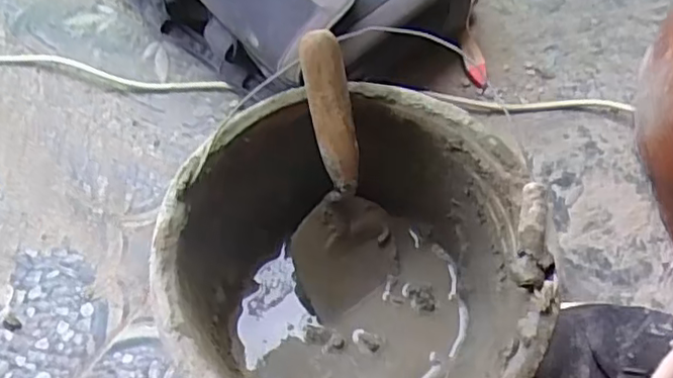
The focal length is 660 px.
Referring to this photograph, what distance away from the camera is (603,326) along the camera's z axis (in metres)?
0.592

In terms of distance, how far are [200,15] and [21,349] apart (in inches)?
15.24

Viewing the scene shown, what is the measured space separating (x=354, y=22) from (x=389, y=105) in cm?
17.1

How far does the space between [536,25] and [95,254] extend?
23.01 inches

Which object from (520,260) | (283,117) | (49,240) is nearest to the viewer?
(520,260)

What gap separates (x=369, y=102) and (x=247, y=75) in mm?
226

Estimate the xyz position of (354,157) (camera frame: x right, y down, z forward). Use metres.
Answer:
(0.014, -0.025, 0.517)

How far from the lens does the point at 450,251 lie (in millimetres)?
592

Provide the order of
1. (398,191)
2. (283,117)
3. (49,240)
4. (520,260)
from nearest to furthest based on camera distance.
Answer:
(520,260)
(283,117)
(398,191)
(49,240)

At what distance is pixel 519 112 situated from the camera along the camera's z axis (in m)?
0.760

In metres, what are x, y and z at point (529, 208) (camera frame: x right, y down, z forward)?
(0.135, 0.014, 0.465)

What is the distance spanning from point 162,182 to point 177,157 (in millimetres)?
33

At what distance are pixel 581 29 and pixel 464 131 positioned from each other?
405 mm

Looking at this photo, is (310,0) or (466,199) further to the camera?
(310,0)

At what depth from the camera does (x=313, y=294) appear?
0.575 m

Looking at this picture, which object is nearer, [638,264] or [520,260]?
[520,260]

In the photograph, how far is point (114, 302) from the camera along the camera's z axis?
2.077 ft

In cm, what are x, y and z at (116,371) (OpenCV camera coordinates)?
(-19.9, 16.5, 60.1)

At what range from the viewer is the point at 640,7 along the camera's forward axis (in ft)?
2.781

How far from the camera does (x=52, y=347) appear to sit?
2.009 feet

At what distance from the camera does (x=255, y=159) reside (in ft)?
1.762

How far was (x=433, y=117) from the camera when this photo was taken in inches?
20.67

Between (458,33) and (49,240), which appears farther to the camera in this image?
(458,33)
